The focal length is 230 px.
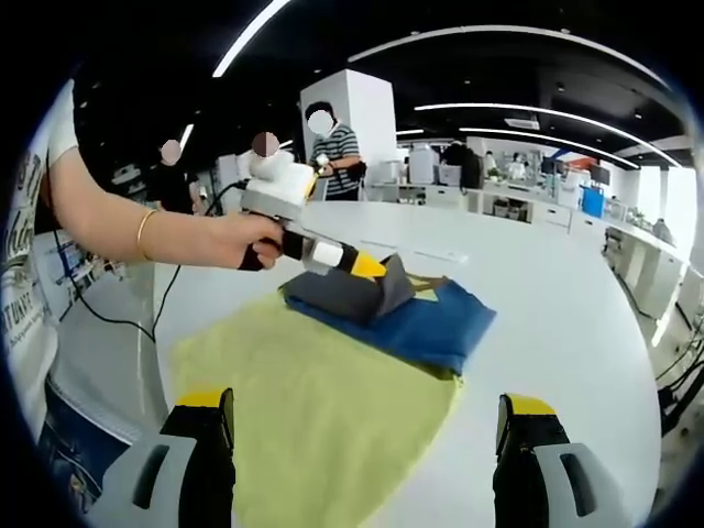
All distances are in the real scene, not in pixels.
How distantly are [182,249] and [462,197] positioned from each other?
2416 mm

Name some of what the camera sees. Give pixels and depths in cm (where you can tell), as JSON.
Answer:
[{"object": "garment", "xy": [424, 319], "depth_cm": 31.0}, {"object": "white table", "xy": [572, 319]}, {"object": "yellow-green template", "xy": [319, 407], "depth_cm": 20.4}]

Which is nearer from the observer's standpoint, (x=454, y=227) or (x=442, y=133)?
(x=454, y=227)

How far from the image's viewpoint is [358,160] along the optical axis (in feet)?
5.103

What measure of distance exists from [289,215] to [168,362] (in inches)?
11.68

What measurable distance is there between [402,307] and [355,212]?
79.2cm

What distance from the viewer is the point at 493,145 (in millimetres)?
4206

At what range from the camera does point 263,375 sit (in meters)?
0.242

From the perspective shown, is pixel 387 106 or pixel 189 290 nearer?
pixel 189 290

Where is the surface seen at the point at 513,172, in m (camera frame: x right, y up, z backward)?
(3.342, 2.479, -3.915)

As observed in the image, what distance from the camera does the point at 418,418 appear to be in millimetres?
184

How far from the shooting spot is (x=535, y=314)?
0.940ft

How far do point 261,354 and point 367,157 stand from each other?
9.707 ft

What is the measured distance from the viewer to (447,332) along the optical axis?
275mm

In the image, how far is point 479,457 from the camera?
0.136 metres

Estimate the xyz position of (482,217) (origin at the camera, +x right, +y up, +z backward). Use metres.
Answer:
(0.502, 0.279, -0.851)

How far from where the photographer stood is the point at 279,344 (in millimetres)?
291

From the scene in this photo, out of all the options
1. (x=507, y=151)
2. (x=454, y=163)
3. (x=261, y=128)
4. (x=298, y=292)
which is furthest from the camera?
(x=507, y=151)
